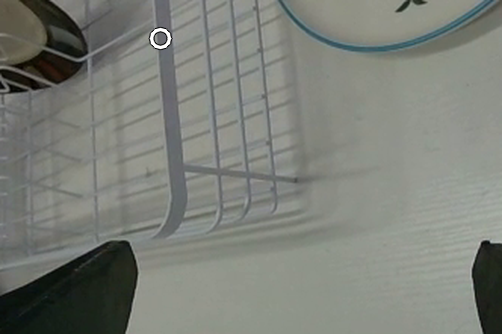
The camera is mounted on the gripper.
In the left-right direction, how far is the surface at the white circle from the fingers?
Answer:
Maybe 0.071 metres to the left.
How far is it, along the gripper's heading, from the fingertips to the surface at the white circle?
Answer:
Still 0.165 metres.
